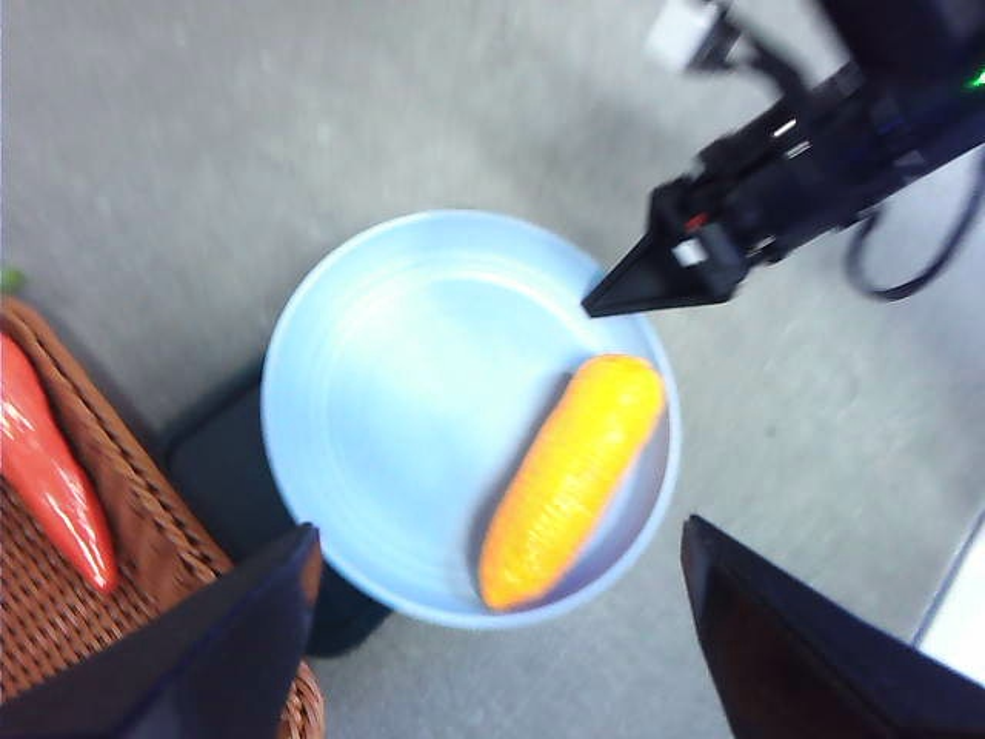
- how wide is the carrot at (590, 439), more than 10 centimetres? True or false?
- False.
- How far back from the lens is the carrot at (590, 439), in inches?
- 14.0 inches or so.
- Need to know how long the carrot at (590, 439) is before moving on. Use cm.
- Around 15.4 centimetres, longest side.
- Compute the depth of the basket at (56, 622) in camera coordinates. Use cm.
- 34.8 centimetres from the camera.
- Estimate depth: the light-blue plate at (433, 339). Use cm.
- Roughly 42.9 centimetres from the viewpoint.
